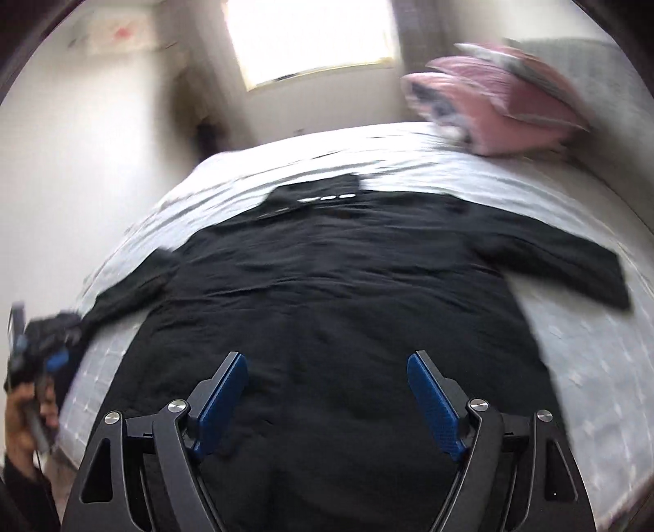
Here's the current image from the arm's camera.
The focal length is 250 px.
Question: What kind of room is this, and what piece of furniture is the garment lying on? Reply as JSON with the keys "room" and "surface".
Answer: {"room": "bedroom", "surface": "bed"}

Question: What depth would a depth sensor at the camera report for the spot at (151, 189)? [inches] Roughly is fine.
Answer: 61

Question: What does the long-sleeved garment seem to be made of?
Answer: Woven fabric

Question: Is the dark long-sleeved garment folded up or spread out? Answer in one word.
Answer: Spread

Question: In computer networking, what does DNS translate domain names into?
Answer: IP addresses

